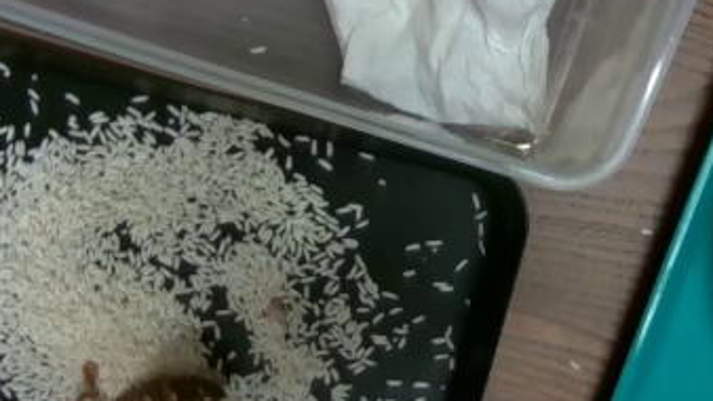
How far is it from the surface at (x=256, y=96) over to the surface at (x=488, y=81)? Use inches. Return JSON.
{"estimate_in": 3.9}

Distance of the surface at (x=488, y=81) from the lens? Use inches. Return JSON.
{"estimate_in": 10.8}

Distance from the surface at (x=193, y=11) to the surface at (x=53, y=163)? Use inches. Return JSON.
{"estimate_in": 3.5}

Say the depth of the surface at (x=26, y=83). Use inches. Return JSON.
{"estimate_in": 12.3}

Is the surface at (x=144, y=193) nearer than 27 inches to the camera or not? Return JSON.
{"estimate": true}

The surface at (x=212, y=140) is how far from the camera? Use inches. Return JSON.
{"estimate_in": 12.0}

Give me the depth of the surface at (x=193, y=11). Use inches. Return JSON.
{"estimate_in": 12.0}

